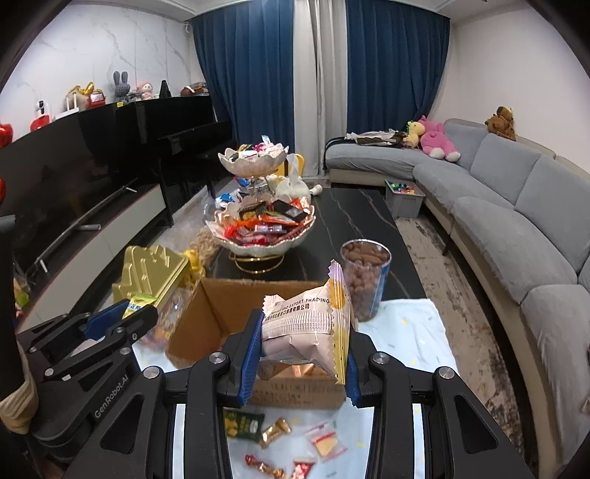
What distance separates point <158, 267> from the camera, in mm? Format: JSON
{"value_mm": 394}
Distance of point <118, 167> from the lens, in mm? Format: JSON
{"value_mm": 1253}
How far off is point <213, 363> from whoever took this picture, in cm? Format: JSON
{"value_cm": 7.0}
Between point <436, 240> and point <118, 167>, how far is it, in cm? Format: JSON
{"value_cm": 242.5}
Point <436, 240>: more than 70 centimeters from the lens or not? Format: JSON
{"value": true}
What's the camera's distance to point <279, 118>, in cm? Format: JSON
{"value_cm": 215.1}
